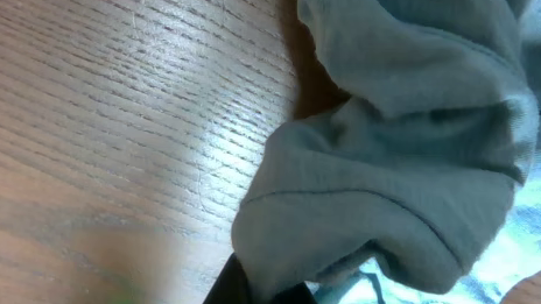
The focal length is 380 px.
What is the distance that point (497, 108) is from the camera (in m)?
0.115

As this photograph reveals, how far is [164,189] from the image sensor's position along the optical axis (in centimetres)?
16.7

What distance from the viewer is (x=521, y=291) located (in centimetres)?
20.3

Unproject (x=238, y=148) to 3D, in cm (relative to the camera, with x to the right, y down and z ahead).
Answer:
(-1.3, -0.1, 15.3)

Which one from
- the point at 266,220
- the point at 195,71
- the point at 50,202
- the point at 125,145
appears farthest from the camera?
the point at 50,202

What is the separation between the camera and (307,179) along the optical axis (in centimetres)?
10.5

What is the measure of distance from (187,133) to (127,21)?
47 millimetres

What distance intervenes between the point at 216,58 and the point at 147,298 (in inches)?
6.22

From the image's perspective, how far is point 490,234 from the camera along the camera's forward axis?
11.5 cm

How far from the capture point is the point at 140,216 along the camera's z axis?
0.585ft

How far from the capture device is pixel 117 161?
6.23 inches

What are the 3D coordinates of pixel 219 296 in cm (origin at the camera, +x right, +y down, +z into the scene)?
(-0.9, 2.6, 7.0)

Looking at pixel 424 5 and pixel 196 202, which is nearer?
pixel 424 5

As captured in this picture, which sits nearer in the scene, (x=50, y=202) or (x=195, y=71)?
(x=195, y=71)

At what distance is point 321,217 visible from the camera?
0.100 metres

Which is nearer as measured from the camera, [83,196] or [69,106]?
[69,106]

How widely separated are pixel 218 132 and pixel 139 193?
0.052 m

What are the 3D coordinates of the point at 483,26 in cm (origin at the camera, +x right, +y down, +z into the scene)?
(6.3, -3.7, 11.2)

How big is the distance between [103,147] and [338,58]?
102mm

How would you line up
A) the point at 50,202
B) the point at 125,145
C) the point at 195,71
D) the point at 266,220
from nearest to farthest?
the point at 266,220 → the point at 195,71 → the point at 125,145 → the point at 50,202

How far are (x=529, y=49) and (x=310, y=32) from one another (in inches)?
2.84

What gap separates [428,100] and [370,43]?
0.081 feet

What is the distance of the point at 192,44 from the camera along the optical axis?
127 mm
